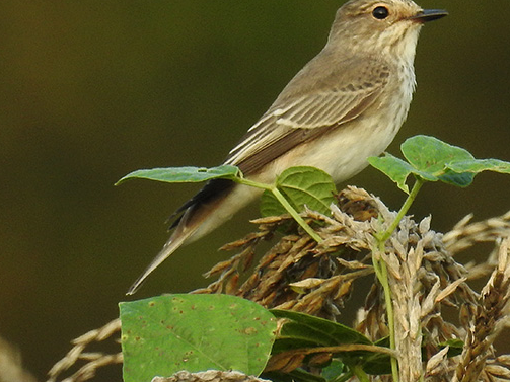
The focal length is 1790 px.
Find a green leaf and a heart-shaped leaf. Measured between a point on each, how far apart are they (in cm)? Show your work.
Green leaf: at (437, 163), depth ≈ 55.8 cm
Heart-shaped leaf: at (300, 192), depth ≈ 60.1 cm
Offset in the image plane ≈ 4.5 cm
Depth offset = 60.1 - 55.8 = 4.3 cm
Distance = √(offset in the image plane² + depth offset²) = √(4.5² + 4.3²) = 6.2 cm
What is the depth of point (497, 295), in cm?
51.9
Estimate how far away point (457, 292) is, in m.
0.587
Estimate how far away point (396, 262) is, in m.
0.553
